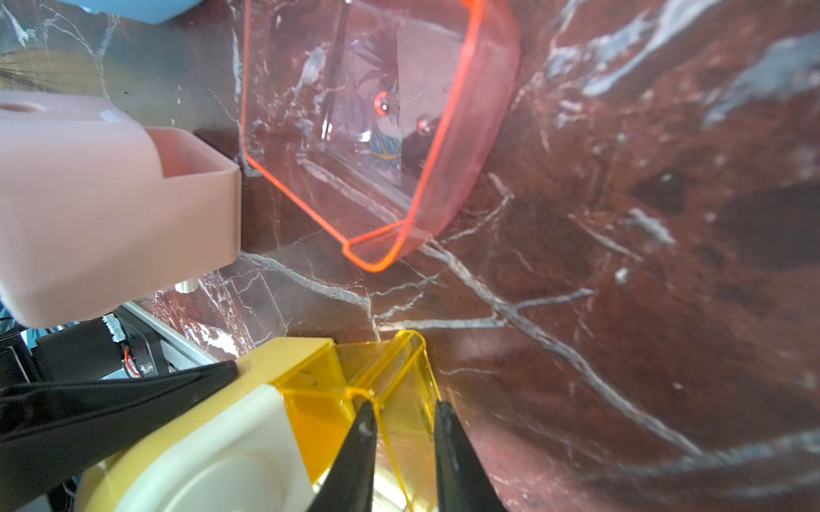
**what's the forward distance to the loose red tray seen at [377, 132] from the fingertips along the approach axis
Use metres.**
0.04 m

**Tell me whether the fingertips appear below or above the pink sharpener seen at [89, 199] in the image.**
below

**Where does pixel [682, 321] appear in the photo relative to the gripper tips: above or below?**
above

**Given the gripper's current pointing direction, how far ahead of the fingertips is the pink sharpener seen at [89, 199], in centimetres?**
3 cm

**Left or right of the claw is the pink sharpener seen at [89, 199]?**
left

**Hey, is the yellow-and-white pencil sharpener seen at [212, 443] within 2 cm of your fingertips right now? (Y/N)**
N

